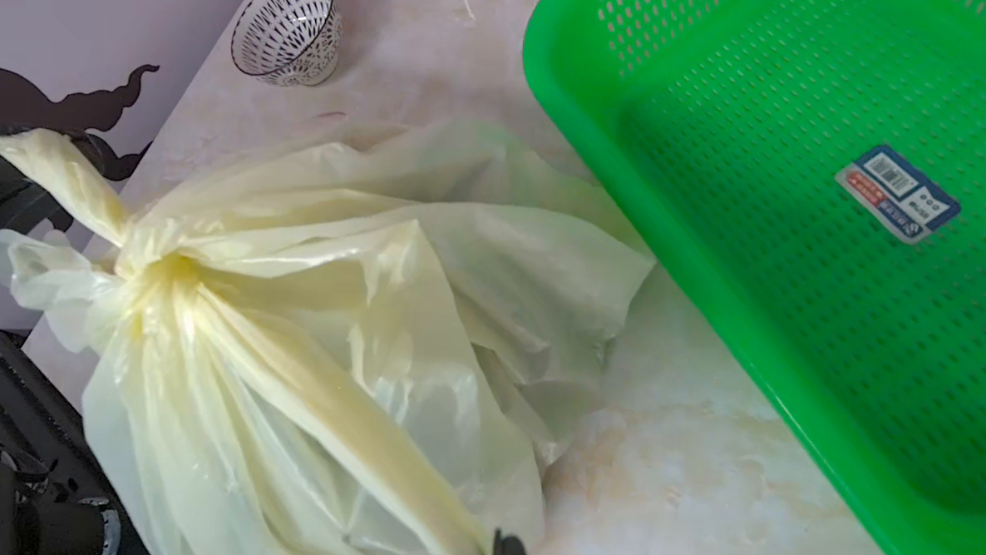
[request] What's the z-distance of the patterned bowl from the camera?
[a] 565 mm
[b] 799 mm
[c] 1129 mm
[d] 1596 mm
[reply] [a]
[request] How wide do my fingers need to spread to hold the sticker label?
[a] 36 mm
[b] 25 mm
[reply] [a]
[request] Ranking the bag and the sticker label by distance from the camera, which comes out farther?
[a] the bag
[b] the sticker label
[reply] [b]
